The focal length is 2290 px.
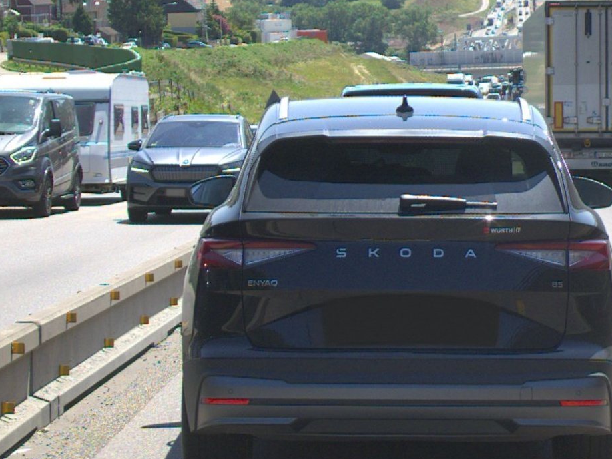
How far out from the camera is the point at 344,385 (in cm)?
840

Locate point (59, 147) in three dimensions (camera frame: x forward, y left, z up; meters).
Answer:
(36.14, 3.86, 1.29)

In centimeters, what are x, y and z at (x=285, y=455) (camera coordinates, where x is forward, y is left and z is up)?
(878, 8, -86)

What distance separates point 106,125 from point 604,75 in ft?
36.9

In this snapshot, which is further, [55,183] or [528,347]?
[55,183]

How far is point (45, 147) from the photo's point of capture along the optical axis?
3612cm

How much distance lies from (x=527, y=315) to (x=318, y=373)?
2.62ft

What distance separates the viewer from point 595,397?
8.41 m

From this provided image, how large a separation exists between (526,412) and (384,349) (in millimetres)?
575

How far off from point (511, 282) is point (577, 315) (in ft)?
0.95

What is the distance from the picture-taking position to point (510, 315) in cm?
840

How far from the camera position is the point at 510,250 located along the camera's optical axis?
27.5 ft

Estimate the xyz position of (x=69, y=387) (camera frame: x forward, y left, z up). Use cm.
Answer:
(1178, 121, -80)

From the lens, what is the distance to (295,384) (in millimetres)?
8473

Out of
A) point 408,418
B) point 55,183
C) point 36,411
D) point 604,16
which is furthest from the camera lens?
point 604,16

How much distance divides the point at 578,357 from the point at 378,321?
2.47 ft

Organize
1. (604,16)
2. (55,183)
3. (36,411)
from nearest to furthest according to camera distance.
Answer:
1. (36,411)
2. (55,183)
3. (604,16)

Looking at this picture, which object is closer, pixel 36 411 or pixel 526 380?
pixel 526 380

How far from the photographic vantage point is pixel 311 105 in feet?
33.0

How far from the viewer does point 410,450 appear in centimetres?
851

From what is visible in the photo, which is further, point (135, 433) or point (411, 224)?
point (135, 433)

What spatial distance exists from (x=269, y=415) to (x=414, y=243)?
2.70ft

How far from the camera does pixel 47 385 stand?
36.9 ft
